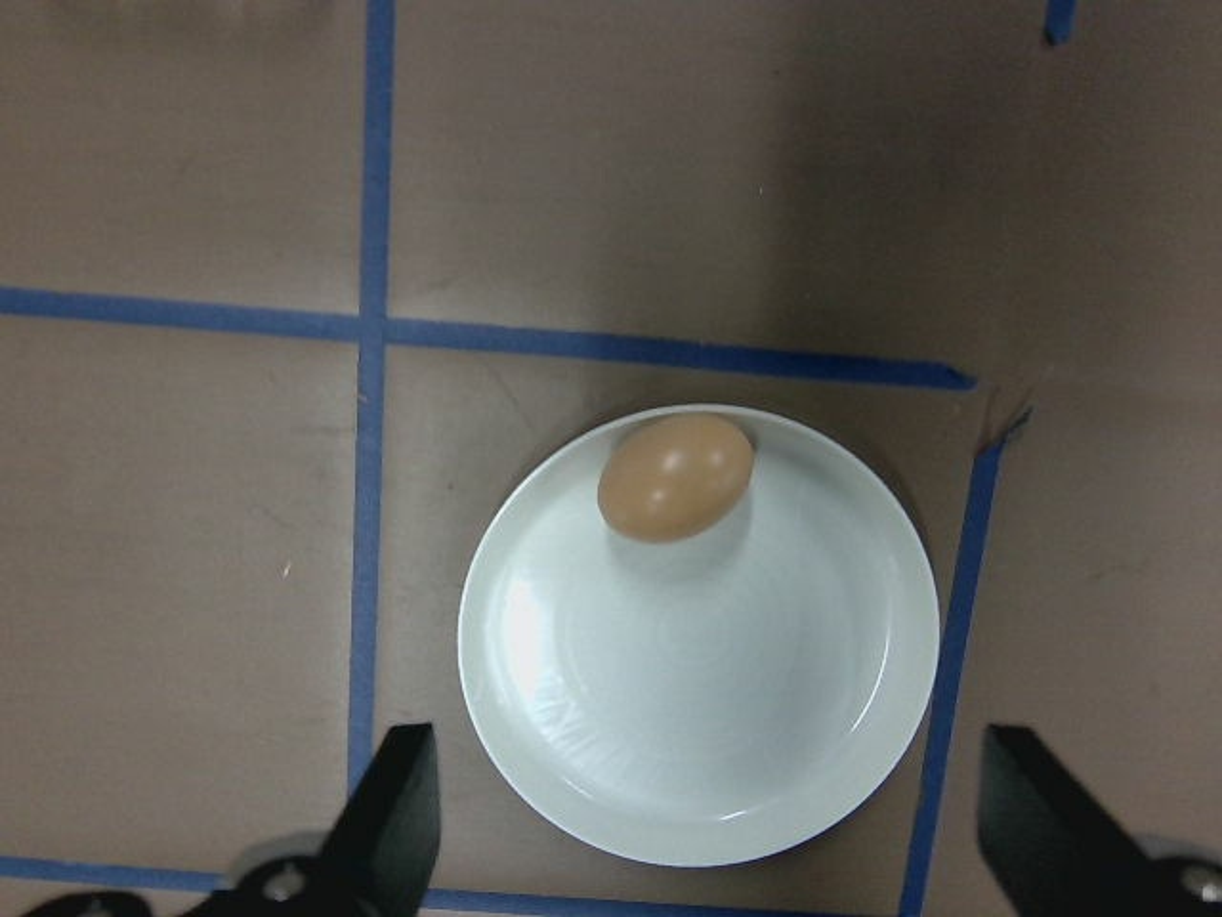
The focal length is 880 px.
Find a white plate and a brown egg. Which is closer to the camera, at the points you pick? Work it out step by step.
White plate: pixel (694, 702), depth ≈ 35.4 cm
Brown egg: pixel (676, 476), depth ≈ 30.5 cm
Comparison: 30.5 < 35.4
Answer: brown egg
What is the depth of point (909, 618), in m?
0.34
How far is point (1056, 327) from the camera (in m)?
0.33
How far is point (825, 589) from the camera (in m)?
0.35
